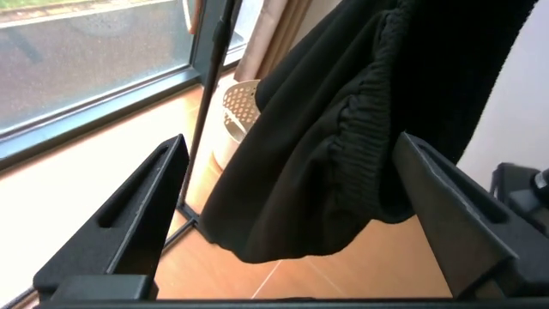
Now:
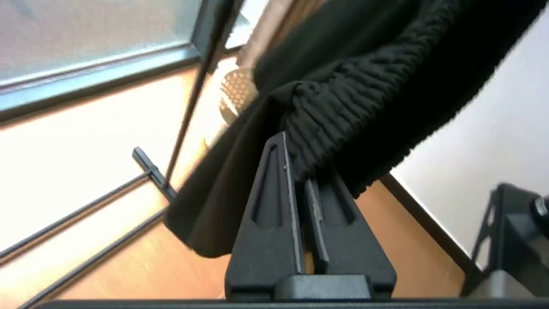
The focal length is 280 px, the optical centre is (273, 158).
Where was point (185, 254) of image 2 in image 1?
[208, 268]
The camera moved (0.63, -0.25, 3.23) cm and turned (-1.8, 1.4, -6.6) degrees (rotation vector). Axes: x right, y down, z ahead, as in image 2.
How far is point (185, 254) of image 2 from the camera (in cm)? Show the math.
Match in image 1: (208, 268)
Lens distortion: small
With the camera's turn undone = (208, 268) rotated by (1.8, -1.4, 6.6) degrees = (190, 250)
Disparity in x = 190 - 185 = 5 px, too small to triangulate
Depth: about 100.5 cm
